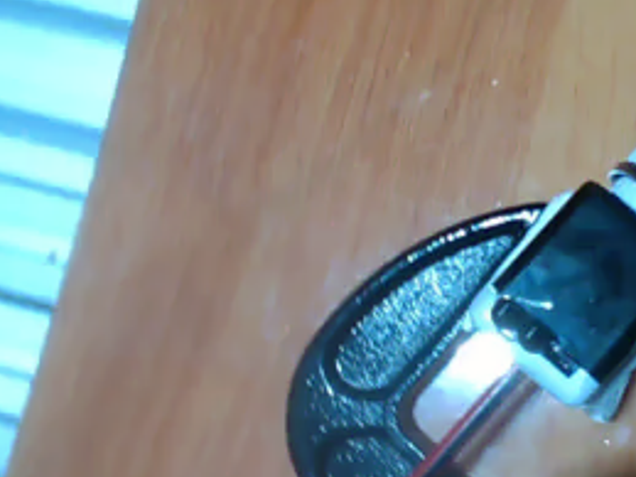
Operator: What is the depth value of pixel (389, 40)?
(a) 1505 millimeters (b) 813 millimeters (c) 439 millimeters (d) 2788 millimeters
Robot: c
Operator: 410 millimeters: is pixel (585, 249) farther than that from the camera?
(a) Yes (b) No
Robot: b
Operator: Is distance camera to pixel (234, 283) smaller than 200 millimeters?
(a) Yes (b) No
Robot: b
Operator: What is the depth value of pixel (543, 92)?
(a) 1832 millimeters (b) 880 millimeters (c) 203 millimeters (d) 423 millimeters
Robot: d
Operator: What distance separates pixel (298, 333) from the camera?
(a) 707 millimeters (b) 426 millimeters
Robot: b
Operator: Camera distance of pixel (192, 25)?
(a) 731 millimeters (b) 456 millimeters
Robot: b
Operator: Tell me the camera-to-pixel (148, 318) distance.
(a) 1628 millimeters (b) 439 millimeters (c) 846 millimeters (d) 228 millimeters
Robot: b
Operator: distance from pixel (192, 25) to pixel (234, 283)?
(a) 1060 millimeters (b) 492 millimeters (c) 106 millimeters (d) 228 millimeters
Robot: c
